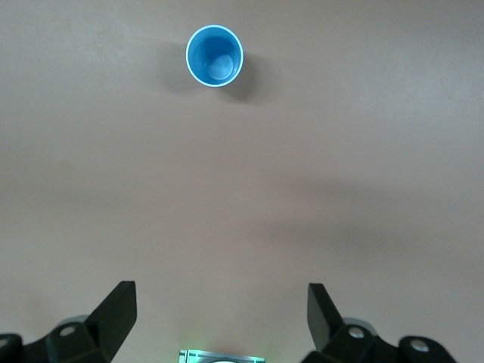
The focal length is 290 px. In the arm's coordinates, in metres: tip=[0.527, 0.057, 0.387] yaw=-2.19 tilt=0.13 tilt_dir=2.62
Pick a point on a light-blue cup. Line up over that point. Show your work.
Light-blue cup: at (214, 48)
Spot straight below the gripper: (233, 163)
Offset right in the picture ≈ -0.027 m
Offset up in the picture ≈ 0.195 m
Picture right, in the arm's axes = (cos(yaw), sin(yaw)) = (cos(-2.19), sin(-2.19)) = (-0.580, -0.814)
Picture up, in the arm's axes = (-sin(yaw), cos(yaw)) = (0.814, -0.580)
Move = offset right × picture right + offset up × picture up = -0.027 × (-0.580, -0.814) + 0.195 × (0.814, -0.580) = (0.174, -0.091) m
Target = tip + move = (0.527, 0.057) + (0.174, -0.091) = (0.701, -0.034) m
Length of the move = √(0.174² + (-0.091)²) = 0.196 m
Lined up before the move (within 0.02 m)? 0.196 ≥ 0.02, so no
